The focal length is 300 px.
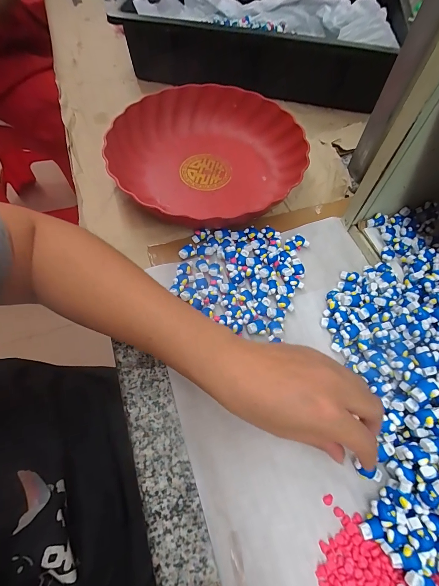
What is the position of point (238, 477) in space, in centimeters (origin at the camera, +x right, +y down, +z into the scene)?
(1.5, 14.7, 24.0)

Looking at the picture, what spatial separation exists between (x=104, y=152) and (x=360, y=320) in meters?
0.336

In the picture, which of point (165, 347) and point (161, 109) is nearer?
point (165, 347)

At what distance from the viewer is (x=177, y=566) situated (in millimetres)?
219

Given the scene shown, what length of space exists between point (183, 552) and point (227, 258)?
25.2 cm

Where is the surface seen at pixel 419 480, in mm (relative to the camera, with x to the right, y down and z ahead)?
(147, 137, 220)

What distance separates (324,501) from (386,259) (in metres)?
0.236

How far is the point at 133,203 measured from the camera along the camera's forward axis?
37.6 centimetres

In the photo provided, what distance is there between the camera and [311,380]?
187 mm

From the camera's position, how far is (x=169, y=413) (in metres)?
0.269

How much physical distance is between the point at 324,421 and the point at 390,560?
127 mm

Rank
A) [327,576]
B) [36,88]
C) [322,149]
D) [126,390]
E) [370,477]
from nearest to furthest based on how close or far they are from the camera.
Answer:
[327,576]
[370,477]
[126,390]
[322,149]
[36,88]

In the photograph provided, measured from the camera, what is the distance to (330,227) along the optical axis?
366 millimetres

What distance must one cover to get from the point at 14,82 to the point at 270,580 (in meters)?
1.006

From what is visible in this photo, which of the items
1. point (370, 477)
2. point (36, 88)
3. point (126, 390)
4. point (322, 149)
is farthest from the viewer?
point (36, 88)

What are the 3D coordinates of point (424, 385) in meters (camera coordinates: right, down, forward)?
(0.158, 0.071, 0.232)

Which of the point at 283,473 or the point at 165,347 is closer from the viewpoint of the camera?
the point at 165,347

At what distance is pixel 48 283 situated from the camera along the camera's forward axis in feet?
0.760

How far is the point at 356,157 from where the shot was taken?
1.308 ft

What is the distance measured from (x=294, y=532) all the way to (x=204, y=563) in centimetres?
7.0

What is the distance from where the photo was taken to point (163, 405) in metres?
0.272

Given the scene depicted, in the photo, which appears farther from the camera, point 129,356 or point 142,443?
point 129,356

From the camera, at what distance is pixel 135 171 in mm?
399
